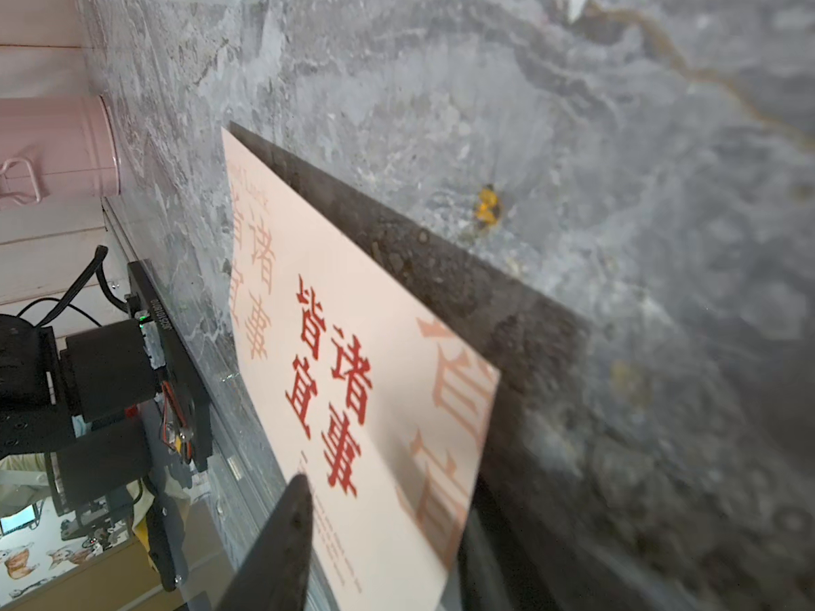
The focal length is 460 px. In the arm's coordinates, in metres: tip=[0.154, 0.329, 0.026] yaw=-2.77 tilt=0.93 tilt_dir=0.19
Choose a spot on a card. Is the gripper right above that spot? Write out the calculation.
Card: pixel (362, 374)
Where the gripper would land: (402, 492)
Gap right in the picture ≈ -0.018 m
Gap up in the picture ≈ 0.017 m
Picture right, in the arm's axes = (cos(yaw), sin(yaw)) = (cos(-2.77), sin(-2.77)) = (-0.932, -0.363)
Picture up, in the arm's axes = (-sin(yaw), cos(yaw)) = (0.363, -0.932)
Move = gap right × picture right + gap up × picture up = -0.018 × (-0.932, -0.363) + 0.017 × (0.363, -0.932) = (0.023, -0.009) m
Goal = tip + move = (0.154, 0.329) + (0.023, -0.009) = (0.177, 0.320) m
Length of the move = √(0.023² + (-0.009)²) = 0.025 m
Lined up (within 0.02 m)? 0.025 ≥ 0.02, so no
